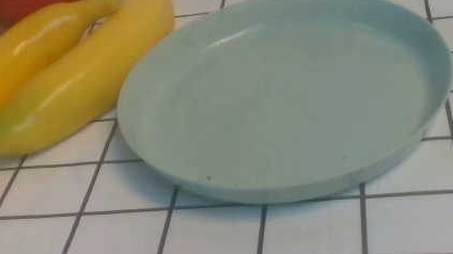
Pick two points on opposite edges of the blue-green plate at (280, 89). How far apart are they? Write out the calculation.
Real size ≈ 18.3 cm
Edge pixels: (119, 122), (452, 74)
Apparent size = √((452 − 119)² + (122 − 74)²) = 336 px
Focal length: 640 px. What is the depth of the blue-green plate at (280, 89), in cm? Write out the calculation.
Distance from the camera = focal length × real size / apparent size = 640 × 18.3 / 336 = 34.9 cm
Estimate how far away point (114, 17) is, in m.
0.40
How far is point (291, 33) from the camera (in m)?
0.42
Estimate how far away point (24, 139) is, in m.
0.35
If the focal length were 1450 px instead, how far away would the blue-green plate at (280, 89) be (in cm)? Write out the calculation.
Distance from the camera = focal length × real size / apparent size = 1450 × 18.3 / 336 = 79.0 cm
